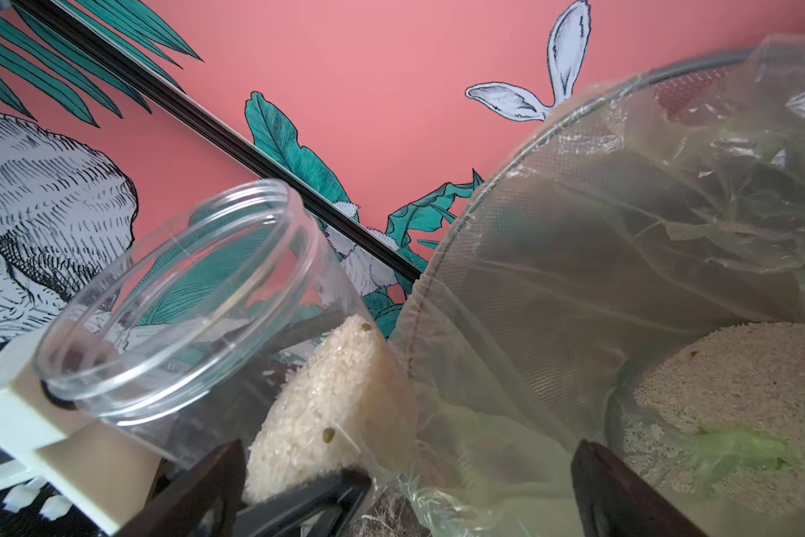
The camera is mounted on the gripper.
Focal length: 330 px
Cam view up-or-down from the gripper axis for the bagged bin near x=686, y=210 - Up
the bagged bin near x=686, y=210 horizontal side vs hand - Right
viewer distance to the bagged bin near x=686, y=210 - 244 millimeters
